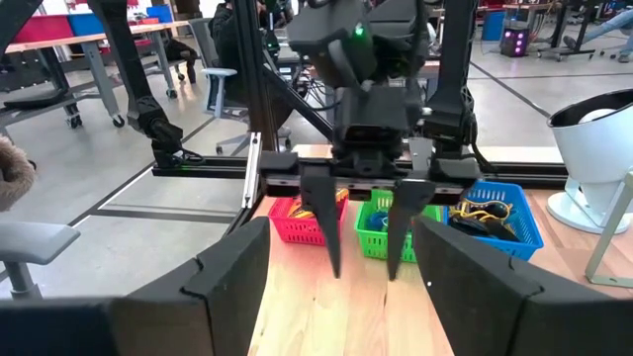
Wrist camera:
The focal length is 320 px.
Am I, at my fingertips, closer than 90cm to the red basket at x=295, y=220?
Yes
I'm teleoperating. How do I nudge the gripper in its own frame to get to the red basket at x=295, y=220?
Left: 4.1cm, down: 17.3cm, forward: 32.8cm
